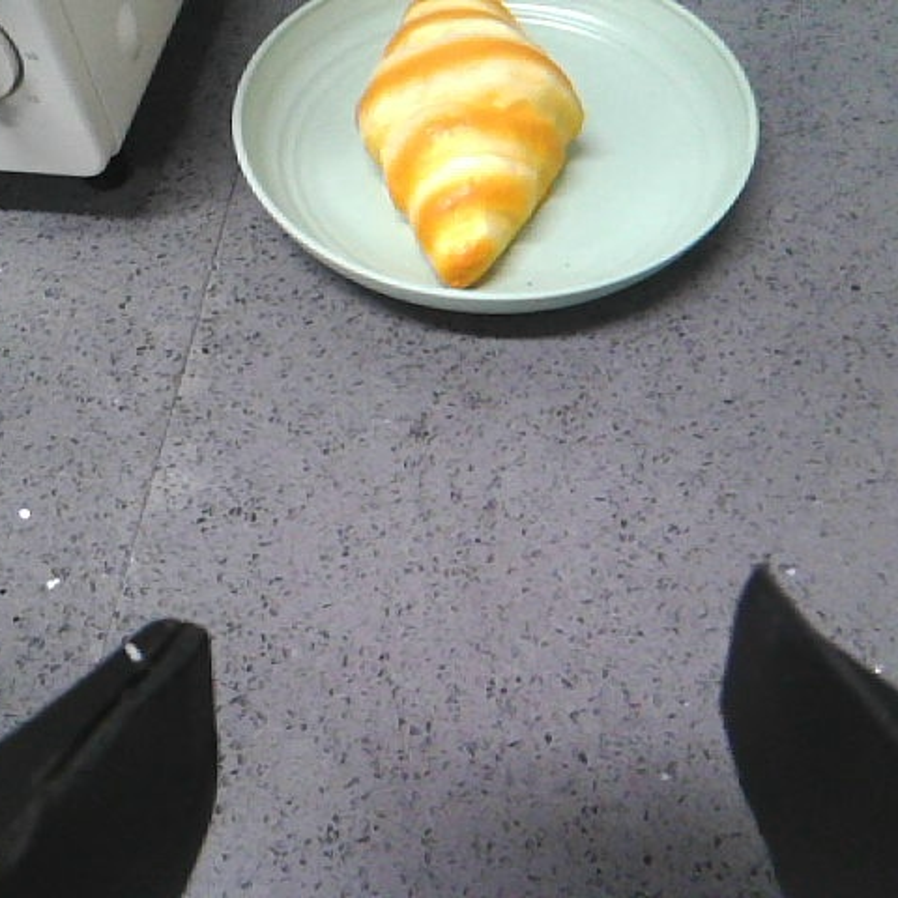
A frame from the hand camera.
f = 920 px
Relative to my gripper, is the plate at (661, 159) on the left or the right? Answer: From what I can see, right.
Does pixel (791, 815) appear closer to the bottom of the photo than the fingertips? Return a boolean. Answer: True.
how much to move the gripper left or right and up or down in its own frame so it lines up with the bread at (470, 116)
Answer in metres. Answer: Move the gripper 0.004 metres right and 0.059 metres up.
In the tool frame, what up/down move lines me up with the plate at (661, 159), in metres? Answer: Move 0.042 metres up.
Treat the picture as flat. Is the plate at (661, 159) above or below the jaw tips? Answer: The plate at (661, 159) appears above the jaw tips in the picture.
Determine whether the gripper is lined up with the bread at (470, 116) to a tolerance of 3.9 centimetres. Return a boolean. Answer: False
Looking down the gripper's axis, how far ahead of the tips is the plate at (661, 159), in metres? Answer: About 0.279 metres.
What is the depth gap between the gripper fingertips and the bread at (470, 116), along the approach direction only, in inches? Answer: Roughly 9.5 inches.
